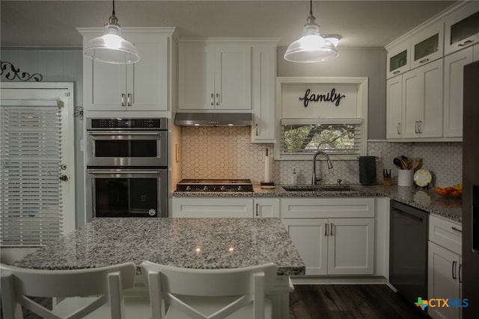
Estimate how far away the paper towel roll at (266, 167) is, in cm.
331.8
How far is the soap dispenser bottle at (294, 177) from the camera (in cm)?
347.3
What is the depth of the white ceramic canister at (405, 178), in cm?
333.2
